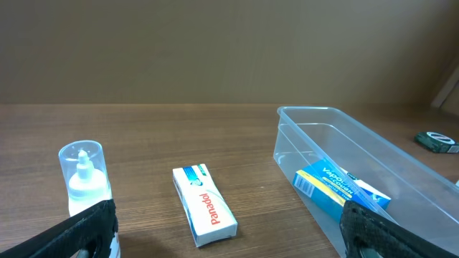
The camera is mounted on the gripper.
sideways alignment to the bottle: Left: 4.5 in
the bottle approach depth from the gripper tips: 3.2 in
the container at 320,135 offset from the gripper tips along pointing direction: 12.9 in
sideways alignment to the container at 320,135: Right: 6.9 in
